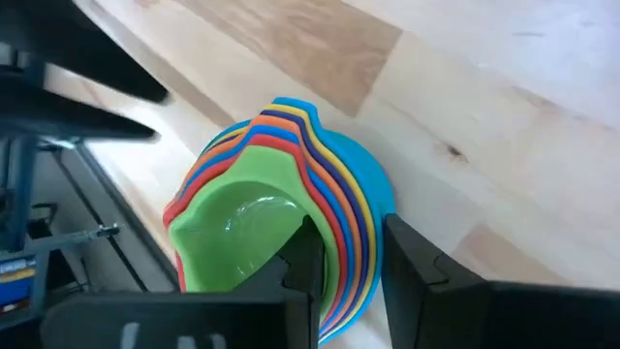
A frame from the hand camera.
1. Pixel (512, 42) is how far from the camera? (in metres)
0.119 m from the camera.
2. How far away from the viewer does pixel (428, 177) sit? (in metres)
Pixel (428, 177) sits about 0.142 m away.
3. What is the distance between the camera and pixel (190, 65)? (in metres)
Roughly 0.229 m.
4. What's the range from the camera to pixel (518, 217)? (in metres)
About 0.124 m from the camera.
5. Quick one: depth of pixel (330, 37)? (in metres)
Maybe 0.163 m.
